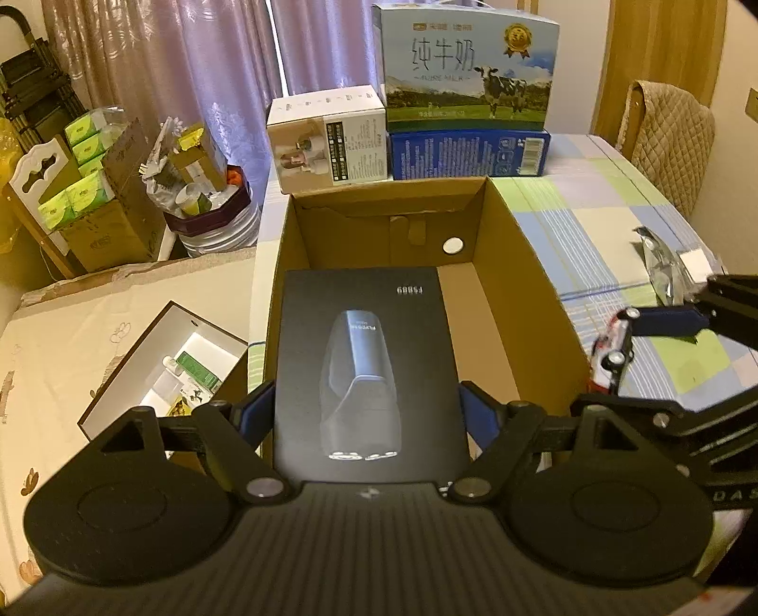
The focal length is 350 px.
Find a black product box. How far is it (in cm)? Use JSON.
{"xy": [367, 377], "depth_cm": 14.0}
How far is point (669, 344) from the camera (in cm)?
33.2
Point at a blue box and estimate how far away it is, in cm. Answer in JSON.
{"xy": [425, 152], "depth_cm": 52.4}
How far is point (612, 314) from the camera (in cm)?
37.5
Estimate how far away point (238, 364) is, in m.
0.555
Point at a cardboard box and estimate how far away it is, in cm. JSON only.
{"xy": [327, 138], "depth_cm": 49.7}
